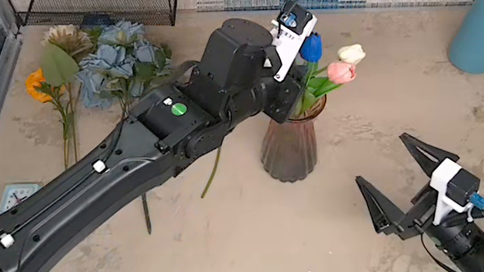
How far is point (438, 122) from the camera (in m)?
1.05
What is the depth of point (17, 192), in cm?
92.6
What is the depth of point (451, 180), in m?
0.62
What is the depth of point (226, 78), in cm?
53.9
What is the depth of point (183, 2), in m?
1.25
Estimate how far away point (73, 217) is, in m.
0.45
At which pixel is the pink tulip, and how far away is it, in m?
(338, 73), 0.749 m
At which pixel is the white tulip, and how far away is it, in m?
(352, 53), 0.839 m
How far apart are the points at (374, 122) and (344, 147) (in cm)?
8.6
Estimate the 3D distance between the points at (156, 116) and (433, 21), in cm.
90.0
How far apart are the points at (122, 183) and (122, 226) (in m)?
0.47
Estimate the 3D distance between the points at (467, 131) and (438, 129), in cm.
5.8
